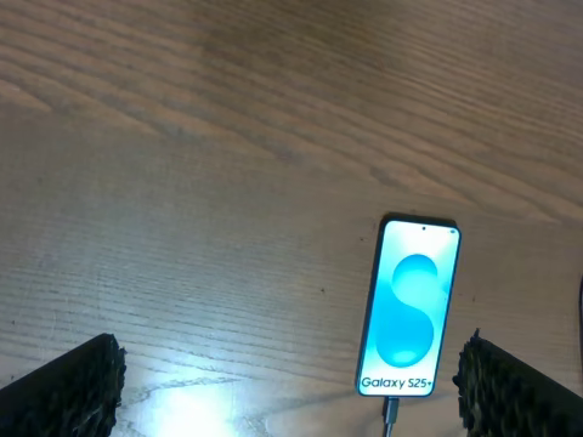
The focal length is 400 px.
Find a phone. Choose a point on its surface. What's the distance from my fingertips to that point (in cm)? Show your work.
Where the fingertips would meet: at (290, 358), depth ≈ 9.5 cm
Phone: at (417, 250), depth ≈ 33.6 cm
Forward = object depth - fingertip depth = 33.6 - 9.5 = 24.1 cm
Right of the fingertips ≈ 10.5 cm
Down from the fingertips ≈ -0.7 cm
Total distance = sqrt(forward^2 + right^2 + down^2) = sqrt(24.1^2 + 10.5^2 + (-0.7)^2) = 26.3 cm
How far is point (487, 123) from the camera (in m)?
0.35
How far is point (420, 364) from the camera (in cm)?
34.9
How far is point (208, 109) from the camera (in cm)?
29.2
